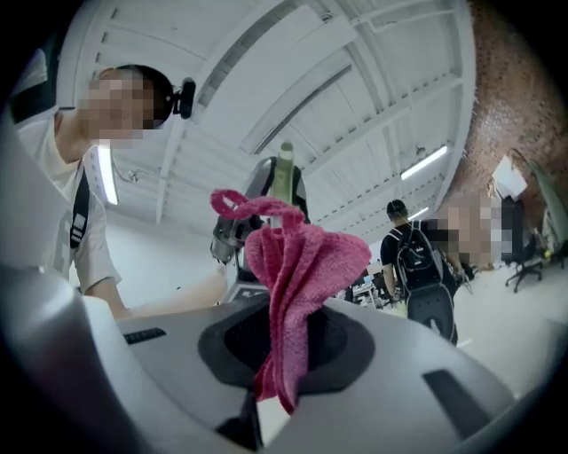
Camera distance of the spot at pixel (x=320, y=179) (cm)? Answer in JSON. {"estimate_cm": 236.0}
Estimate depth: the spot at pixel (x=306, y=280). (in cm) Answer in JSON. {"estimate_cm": 7.4}
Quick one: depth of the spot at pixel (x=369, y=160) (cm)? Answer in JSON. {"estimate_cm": 207.8}
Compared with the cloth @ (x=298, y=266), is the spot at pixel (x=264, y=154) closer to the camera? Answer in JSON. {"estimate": false}
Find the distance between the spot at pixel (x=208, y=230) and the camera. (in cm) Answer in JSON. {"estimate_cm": 303.3}
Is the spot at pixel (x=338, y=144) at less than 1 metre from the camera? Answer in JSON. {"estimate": false}
